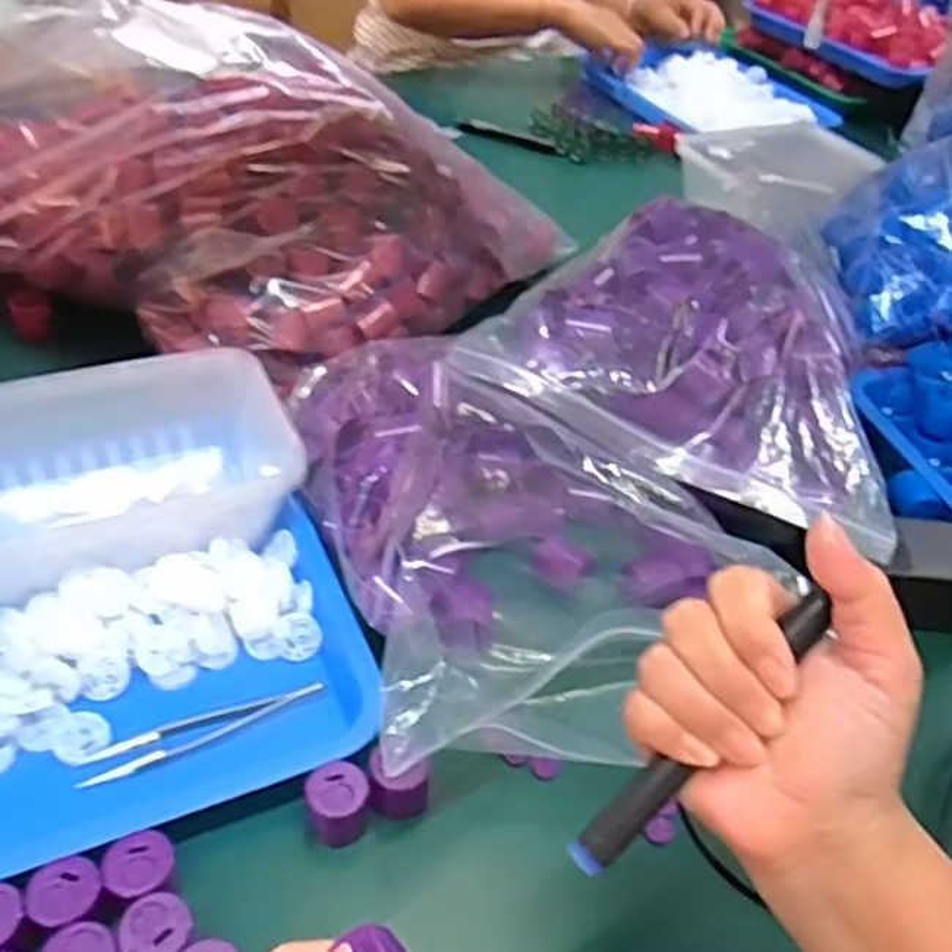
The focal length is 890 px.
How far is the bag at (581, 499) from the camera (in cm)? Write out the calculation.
Opposite edges: (347, 591), (848, 343)
Actual size across the view ≈ 35.6 cm
Apparent size = √((848 − 347)² + (591 − 343)²) = 559 px
Distance = focal length × actual size / apparent size = 890 × 35.6 / 559 = 56.7 cm
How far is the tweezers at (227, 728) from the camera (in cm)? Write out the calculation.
Opposite edges: (75, 786), (324, 687)
Actual size across the view ≈ 13.7 cm
Apparent size = √((324 − 75)² + (786 − 687)²) = 268 px
Distance = focal length × actual size / apparent size = 890 × 13.7 / 268 = 45.5 cm
